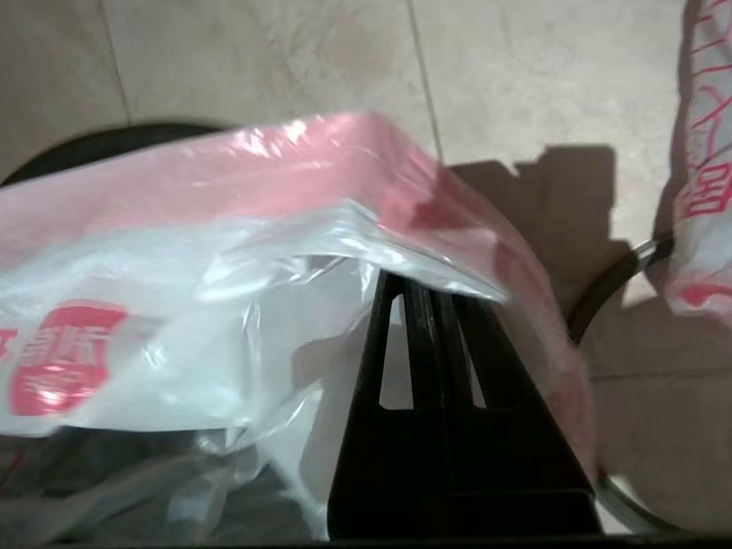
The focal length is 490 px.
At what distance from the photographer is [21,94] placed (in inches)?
21.11

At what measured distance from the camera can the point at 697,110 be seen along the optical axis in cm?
27.2

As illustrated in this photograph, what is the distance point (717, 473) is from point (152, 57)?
57.7cm

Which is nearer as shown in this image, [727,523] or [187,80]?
[727,523]

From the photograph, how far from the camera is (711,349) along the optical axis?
32.5 cm

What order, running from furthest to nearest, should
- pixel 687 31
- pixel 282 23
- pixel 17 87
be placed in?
pixel 17 87 > pixel 282 23 > pixel 687 31

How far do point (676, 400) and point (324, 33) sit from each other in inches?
15.19

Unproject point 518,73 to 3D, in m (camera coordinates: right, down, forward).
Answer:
(0.111, -0.146, 0.353)

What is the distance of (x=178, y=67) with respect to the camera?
456 mm

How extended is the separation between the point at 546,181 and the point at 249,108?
0.851 ft

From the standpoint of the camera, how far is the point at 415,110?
0.384 m

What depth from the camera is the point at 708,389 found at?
1.077 ft

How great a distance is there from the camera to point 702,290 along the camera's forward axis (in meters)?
0.228

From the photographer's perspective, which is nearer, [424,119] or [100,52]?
[424,119]

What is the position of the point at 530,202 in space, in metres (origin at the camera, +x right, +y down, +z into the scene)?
(0.123, -0.054, 0.364)

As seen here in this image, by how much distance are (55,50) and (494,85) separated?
437 mm

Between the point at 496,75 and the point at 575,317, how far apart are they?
0.618ft

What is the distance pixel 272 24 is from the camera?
413 mm

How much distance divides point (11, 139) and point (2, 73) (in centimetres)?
6.8

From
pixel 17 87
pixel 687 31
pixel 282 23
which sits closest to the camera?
pixel 687 31

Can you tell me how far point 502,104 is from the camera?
360 mm

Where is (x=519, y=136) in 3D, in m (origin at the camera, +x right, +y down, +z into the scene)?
(0.114, -0.102, 0.360)

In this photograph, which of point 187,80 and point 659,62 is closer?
point 659,62
